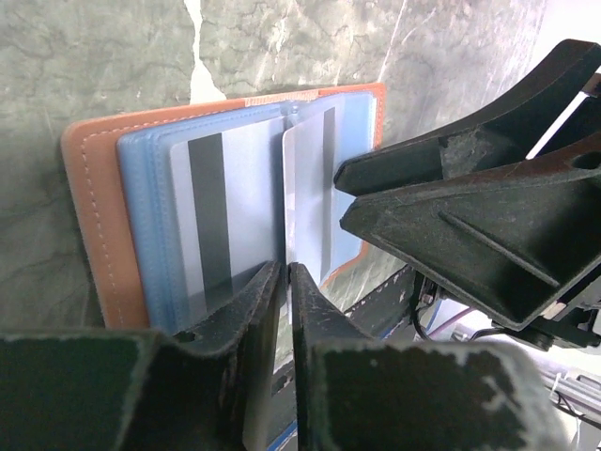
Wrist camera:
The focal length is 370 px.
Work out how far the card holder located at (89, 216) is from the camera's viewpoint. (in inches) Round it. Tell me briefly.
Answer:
From the viewpoint of this photo, the card holder located at (89, 216) is 4 in away.
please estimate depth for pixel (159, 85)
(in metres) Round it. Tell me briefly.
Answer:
In this image, the depth of pixel (159, 85) is roughly 0.10 m.
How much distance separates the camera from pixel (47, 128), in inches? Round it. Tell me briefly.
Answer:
The depth of pixel (47, 128) is 3 in.
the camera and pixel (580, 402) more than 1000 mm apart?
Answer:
Nope.
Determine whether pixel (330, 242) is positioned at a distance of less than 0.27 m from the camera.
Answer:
Yep.
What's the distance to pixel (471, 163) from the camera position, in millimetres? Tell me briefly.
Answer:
The camera sees pixel (471, 163) at a depth of 172 mm.
